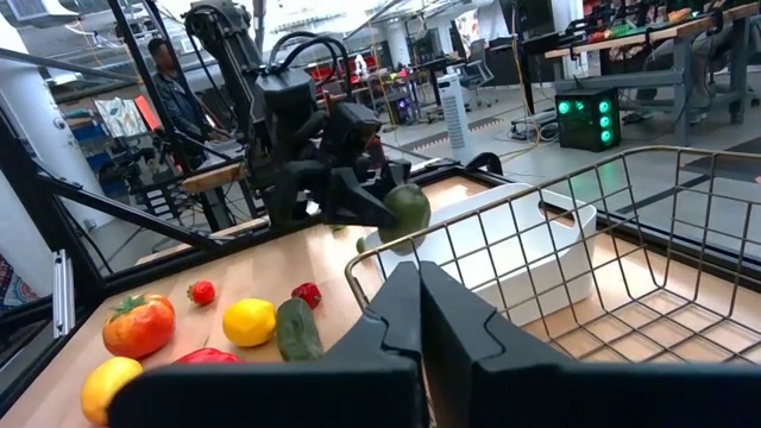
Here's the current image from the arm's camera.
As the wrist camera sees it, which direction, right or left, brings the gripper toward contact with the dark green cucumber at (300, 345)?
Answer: left
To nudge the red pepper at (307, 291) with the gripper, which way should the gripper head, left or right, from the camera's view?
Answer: left
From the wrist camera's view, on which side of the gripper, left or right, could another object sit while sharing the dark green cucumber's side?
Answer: left
